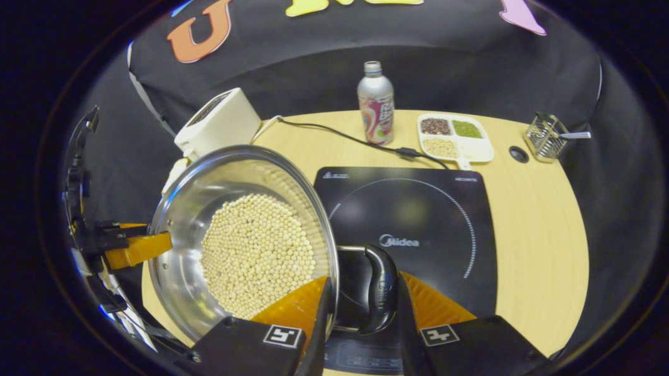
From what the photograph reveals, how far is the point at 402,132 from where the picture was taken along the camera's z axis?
1.429 ft

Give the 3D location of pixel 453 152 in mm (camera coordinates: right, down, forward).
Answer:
(232, -85, 347)

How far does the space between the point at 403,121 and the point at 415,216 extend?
12.19 inches

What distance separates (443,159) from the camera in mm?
346

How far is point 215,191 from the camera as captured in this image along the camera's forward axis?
9.89 inches

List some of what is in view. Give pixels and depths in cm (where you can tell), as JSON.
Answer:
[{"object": "wire holder", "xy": [543, 135]}, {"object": "bottle", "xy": [375, 102], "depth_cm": 32.4}, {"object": "pot", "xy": [182, 220]}, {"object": "cable", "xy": [345, 137]}, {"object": "black induction cooktop", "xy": [433, 220], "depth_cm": 24.8}]

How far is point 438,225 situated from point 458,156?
0.618 feet

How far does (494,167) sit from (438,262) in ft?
0.870

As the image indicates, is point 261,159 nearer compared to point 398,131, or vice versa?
point 261,159

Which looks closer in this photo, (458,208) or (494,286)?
(494,286)

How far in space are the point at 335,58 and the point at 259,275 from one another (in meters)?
0.583

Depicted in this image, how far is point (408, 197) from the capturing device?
0.920ft

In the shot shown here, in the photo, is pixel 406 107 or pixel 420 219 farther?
pixel 406 107

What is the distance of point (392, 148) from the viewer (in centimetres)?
41.6

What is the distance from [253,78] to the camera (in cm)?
53.5

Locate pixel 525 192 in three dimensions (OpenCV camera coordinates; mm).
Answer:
(362, 2, 260)

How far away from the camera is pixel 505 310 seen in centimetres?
16.2

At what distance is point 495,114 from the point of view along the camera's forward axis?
0.473 metres
